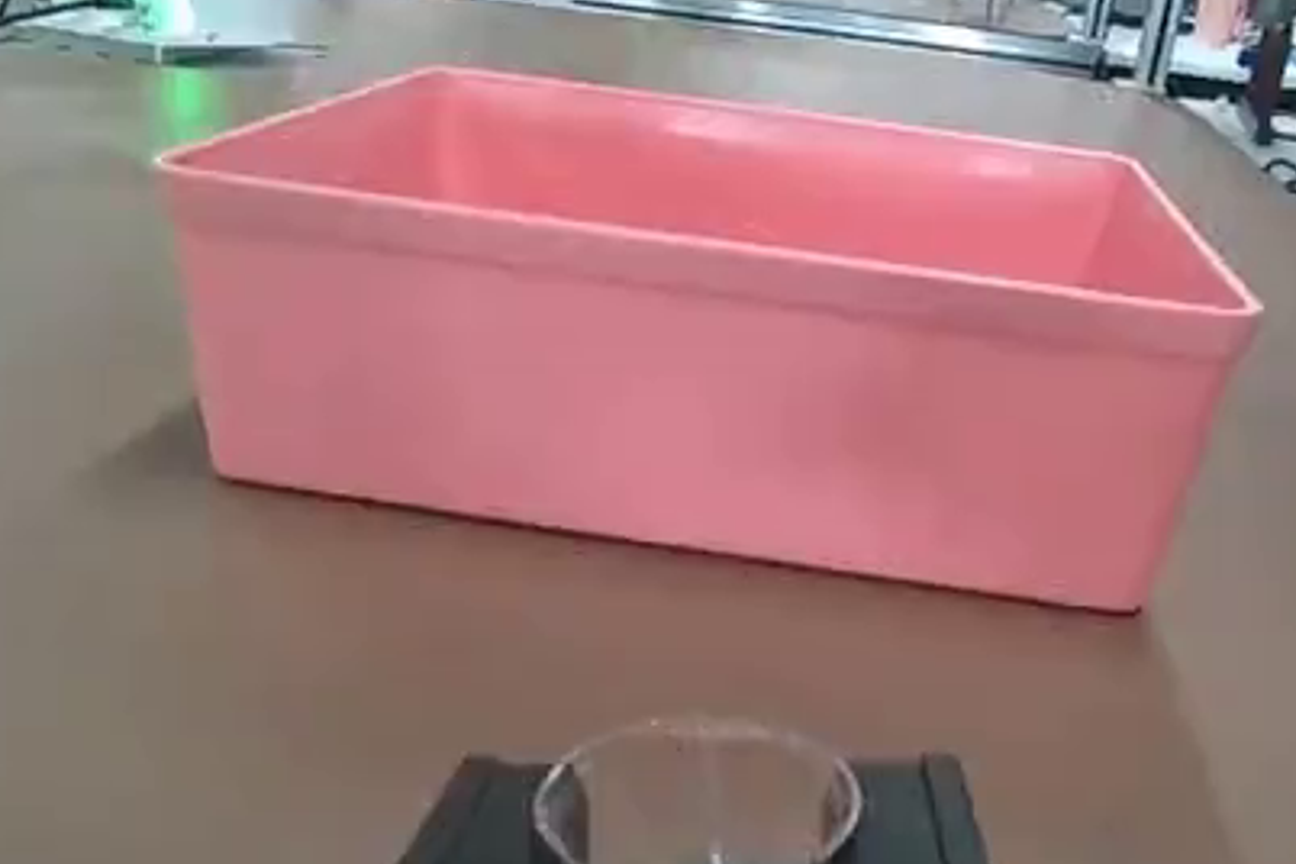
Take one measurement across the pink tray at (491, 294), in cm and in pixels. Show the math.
True span ~ 29.9 cm
Edge pixels: (177, 244), (1216, 398)
Span in pixels = sqrt((1216 - 177)**2 + (398 - 244)**2) = 1050 px
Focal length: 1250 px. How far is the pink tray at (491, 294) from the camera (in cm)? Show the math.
Distance from the camera = focal length * true span / span in pixels = 1250 * 29.9 / 1050 = 35.6 cm
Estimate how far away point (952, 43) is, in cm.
223.5
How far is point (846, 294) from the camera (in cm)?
34.3
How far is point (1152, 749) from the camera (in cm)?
32.4
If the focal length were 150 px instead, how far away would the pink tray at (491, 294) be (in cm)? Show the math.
Distance from the camera = focal length * true span / span in pixels = 150 * 29.9 / 1050 = 4.3 cm
